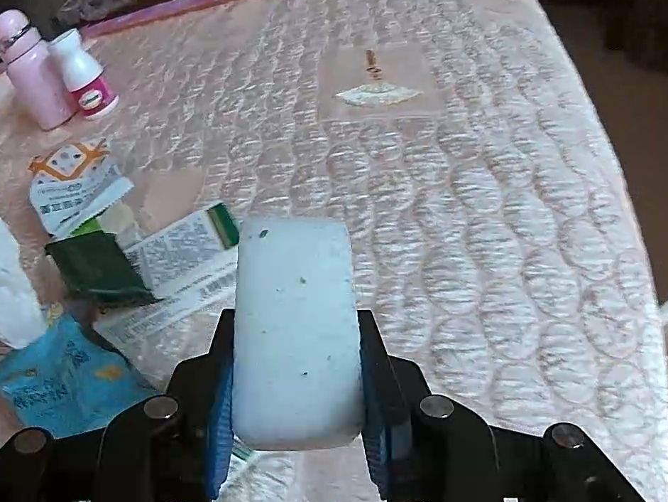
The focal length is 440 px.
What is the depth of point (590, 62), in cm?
101.7
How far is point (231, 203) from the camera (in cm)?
31.3
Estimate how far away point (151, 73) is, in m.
0.530
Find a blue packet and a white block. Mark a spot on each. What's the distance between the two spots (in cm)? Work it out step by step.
Blue packet: at (69, 387), depth ≈ 17.5 cm
White block: at (297, 384), depth ≈ 8.8 cm
Gap across the image ≈ 11.3 cm
Depth gap = 17.5 - 8.8 = 8.7 cm
Straight-line distance = sqrt(gap across the image^2 + depth gap^2) = sqrt(11.3^2 + 8.7^2) = 14.3 cm
